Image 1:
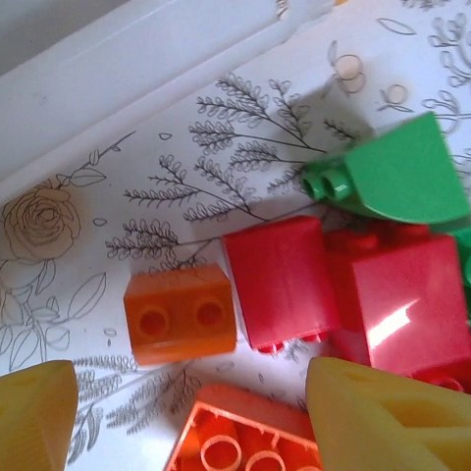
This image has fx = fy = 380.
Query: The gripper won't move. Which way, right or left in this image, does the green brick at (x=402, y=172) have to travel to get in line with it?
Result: left
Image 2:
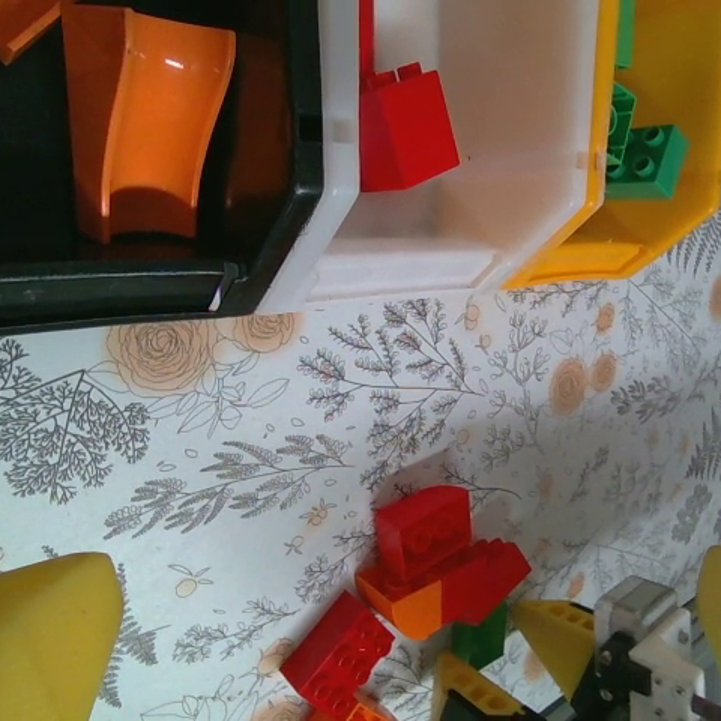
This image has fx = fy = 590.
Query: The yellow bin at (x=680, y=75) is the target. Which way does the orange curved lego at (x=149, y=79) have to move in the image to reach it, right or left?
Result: right
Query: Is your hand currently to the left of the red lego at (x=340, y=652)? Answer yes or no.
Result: no
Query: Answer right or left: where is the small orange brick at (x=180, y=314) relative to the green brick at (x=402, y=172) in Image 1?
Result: left
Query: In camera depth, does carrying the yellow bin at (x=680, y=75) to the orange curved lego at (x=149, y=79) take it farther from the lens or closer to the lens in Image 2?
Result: closer
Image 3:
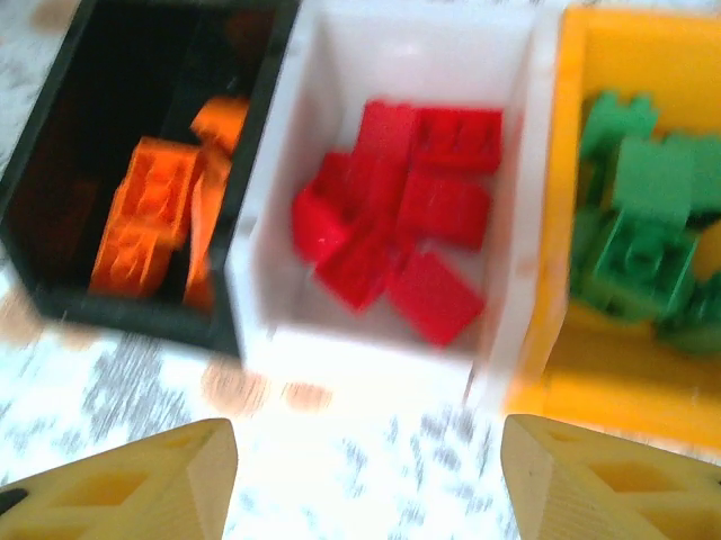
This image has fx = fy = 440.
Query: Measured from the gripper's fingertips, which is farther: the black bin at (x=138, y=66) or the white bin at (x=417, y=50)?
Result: the black bin
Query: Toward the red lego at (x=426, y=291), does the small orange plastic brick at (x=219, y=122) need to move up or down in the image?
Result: down
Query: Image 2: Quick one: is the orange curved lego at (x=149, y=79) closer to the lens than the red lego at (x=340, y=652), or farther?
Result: closer
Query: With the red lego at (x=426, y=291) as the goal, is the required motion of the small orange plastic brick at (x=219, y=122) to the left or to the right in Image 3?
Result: right
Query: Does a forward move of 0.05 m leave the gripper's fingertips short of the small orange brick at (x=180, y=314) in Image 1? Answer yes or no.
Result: no
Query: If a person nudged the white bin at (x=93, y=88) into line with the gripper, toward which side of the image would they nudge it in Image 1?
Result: right
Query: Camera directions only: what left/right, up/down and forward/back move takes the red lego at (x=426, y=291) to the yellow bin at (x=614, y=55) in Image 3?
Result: 0.085 m right / 0.109 m up / 0.011 m back
